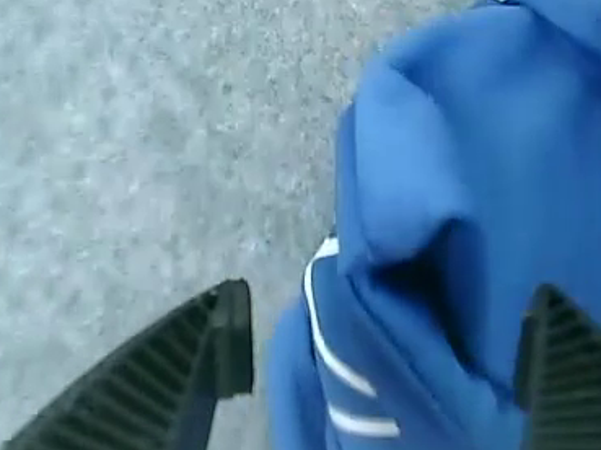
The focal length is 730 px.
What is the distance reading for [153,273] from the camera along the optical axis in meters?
0.203

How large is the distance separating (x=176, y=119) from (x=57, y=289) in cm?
5.7

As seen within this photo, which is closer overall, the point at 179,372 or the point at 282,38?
the point at 179,372

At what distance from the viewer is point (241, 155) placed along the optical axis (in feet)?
0.657

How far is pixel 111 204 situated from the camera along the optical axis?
0.658 feet

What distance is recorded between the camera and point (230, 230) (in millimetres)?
202

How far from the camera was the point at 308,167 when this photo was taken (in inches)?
7.92

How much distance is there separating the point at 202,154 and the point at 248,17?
0.130 ft

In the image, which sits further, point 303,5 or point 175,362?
point 303,5

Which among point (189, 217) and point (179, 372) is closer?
point (179, 372)

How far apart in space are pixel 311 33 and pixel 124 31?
2.01 inches

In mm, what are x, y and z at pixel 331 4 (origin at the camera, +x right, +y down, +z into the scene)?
(9, -61, 200)

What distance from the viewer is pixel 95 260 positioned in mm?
202

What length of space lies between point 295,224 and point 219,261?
0.023 meters

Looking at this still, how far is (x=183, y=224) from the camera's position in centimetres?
20.2

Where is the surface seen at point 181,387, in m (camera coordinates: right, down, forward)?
(-0.017, 0.023, 0.105)

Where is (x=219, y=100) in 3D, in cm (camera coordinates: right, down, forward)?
(-2.2, -3.4, 19.9)

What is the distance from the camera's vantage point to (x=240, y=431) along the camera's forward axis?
202mm

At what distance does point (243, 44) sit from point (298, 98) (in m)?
0.021

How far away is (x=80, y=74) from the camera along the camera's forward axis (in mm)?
198

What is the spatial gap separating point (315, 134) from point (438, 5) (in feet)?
0.162
